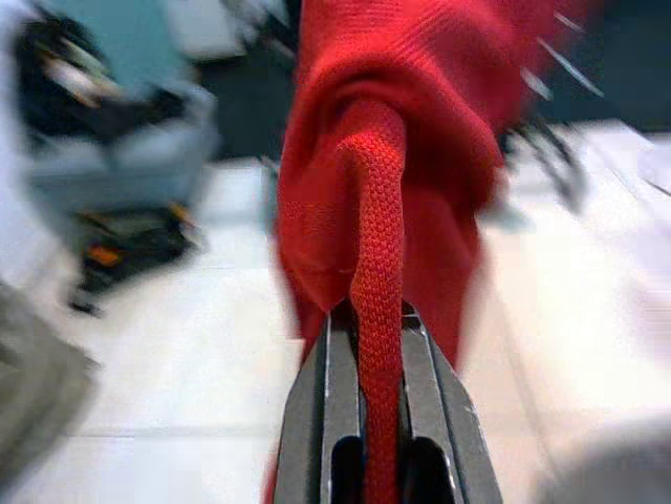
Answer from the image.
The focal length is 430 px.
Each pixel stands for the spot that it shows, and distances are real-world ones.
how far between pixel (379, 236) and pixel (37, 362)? 1.083 meters.
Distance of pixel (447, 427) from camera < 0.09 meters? Yes.
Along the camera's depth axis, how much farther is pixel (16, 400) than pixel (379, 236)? 0.794 meters.
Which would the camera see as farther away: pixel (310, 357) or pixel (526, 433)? Pixel (526, 433).
